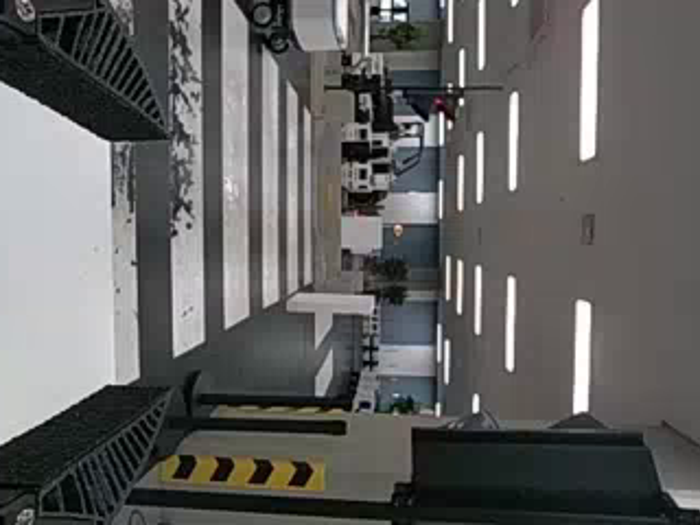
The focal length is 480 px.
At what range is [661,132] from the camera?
2.850m

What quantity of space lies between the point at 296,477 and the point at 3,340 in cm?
200.1

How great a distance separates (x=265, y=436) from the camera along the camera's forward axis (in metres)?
2.626

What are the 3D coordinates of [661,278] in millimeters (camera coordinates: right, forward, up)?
(1855, 2852, -98)

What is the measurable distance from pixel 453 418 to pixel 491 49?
22.243 ft

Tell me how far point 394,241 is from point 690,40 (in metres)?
9.471

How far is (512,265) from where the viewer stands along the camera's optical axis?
6316 millimetres

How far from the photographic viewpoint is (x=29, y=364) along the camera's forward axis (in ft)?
1.511

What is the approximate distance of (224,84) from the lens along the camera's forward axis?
10.098 ft

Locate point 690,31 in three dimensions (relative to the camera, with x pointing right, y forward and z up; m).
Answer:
(1.844, 2.592, 1.255)

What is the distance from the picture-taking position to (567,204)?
14.331 ft

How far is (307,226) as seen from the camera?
6039mm

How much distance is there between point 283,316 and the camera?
4786mm

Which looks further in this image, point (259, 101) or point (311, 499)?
point (259, 101)

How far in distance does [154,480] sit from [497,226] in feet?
20.150

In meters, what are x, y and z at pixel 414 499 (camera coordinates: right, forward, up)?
(0.193, 1.434, -0.716)

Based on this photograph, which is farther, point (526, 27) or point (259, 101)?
point (526, 27)

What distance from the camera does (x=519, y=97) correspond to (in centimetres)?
606.2

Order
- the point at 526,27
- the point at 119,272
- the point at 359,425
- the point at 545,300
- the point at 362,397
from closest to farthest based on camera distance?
the point at 119,272
the point at 359,425
the point at 545,300
the point at 526,27
the point at 362,397

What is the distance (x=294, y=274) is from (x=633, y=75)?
11.788ft

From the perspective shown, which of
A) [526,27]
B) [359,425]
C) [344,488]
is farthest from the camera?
[526,27]

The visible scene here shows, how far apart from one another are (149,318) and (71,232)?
5.803 ft

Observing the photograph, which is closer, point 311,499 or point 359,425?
point 311,499
